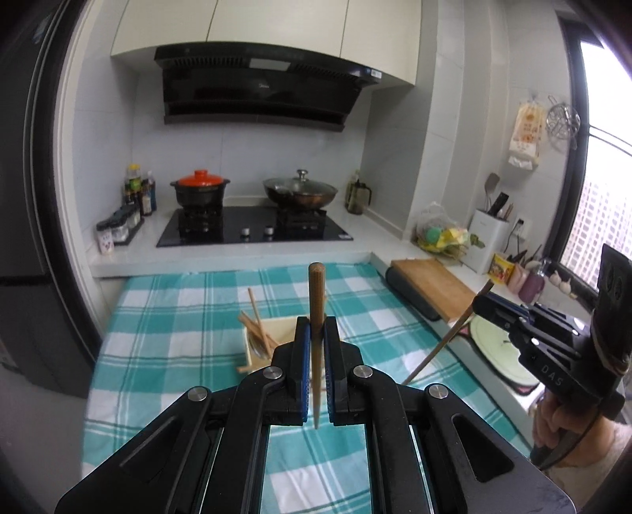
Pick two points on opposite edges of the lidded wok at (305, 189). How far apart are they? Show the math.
Actual size ≈ 30.5 cm
Endpoints: (264, 189), (337, 189)
Apparent size = 337 − 264 = 73 px
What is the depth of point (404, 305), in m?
0.720
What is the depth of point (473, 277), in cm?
82.8
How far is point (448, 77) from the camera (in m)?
0.712
